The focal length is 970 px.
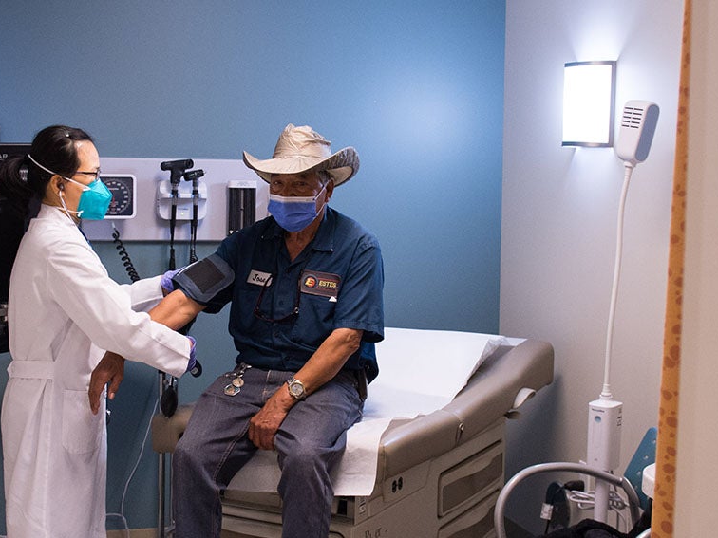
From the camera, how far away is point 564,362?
3592 millimetres

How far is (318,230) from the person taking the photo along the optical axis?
2941mm

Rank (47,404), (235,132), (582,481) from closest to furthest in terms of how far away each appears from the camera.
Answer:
1. (47,404)
2. (582,481)
3. (235,132)

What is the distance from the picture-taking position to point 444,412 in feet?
9.54

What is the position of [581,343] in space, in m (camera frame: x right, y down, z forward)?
(0.78, 0.26, 3.48)

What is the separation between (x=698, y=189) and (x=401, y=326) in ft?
11.0

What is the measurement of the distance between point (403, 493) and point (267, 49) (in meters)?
1.83

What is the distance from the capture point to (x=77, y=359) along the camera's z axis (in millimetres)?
2590

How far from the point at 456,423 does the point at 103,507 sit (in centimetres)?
105

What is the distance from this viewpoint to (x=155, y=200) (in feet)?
11.9

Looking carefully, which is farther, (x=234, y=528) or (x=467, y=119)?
(x=467, y=119)

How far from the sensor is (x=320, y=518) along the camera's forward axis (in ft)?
8.25

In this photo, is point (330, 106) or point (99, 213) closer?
point (99, 213)

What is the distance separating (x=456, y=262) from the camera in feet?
13.2

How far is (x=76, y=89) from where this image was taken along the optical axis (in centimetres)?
355

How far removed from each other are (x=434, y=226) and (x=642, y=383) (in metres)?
1.17

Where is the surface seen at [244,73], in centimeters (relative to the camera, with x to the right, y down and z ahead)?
(-44, -75, 372)

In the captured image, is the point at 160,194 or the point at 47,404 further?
the point at 160,194

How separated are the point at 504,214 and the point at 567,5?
0.89 meters

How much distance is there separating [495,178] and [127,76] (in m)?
1.53

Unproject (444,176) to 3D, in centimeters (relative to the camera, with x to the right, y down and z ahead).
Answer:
(34, -37, 397)

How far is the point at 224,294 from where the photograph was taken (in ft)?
9.91

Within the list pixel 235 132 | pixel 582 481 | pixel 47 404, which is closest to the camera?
pixel 47 404
